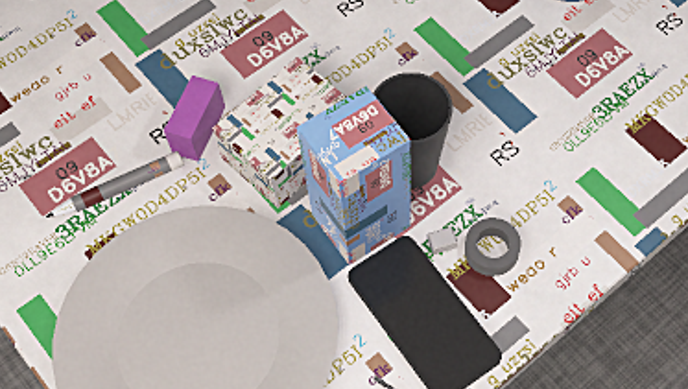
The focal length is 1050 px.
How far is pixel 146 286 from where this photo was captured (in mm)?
1026

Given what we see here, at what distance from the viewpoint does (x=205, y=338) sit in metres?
1.00

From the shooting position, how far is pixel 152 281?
102.8 cm

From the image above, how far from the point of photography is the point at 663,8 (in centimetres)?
114.9

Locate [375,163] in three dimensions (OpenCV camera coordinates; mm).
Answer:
(27, -26, 884)

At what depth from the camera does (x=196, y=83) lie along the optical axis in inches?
42.47

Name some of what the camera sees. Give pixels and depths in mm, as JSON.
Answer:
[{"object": "marker", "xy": [120, 185], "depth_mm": 1066}]

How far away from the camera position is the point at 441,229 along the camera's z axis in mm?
1025

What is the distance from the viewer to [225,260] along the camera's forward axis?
103.2 cm

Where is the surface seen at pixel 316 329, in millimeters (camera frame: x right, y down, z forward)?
(-26, 126, 987)

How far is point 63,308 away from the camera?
100.7 cm

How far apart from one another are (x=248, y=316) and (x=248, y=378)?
0.06 metres
